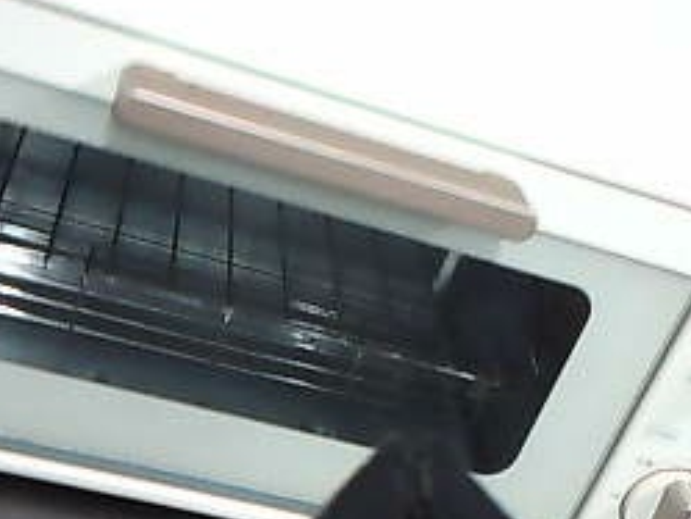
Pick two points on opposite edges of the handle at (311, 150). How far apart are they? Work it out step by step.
Physical size ~ 13.4 cm
Edge pixels: (117, 90), (532, 220)
Size in pixels = sqrt((532 - 117)**2 + (220 - 90)**2) = 435 px
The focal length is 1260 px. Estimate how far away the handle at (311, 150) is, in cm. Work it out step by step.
Depth = focal length * physical size / size in pixels = 1260 * 13.4 / 435 = 38.8 cm
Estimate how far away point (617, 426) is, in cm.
47.7
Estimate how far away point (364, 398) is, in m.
0.463
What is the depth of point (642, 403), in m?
0.471
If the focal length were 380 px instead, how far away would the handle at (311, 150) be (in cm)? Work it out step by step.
Depth = focal length * physical size / size in pixels = 380 * 13.4 / 435 = 11.7 cm
